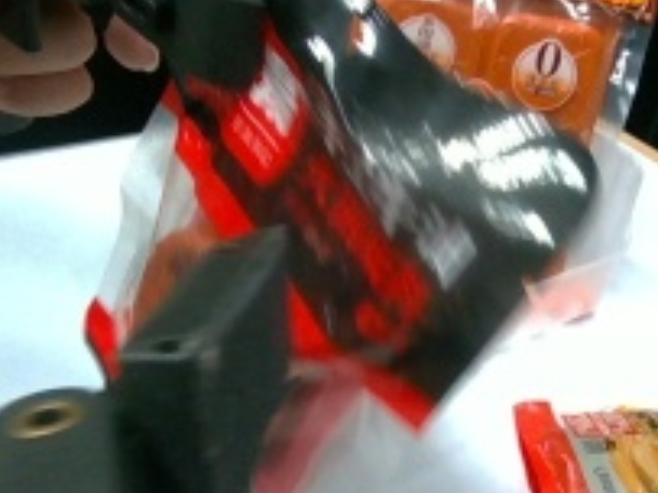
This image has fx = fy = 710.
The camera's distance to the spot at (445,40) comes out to 14.7 inches.
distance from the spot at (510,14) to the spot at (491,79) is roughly 1.4 inches
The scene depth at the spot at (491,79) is 14.8 inches.
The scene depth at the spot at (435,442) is 13.0 inches.
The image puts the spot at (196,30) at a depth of 5.9 inches.
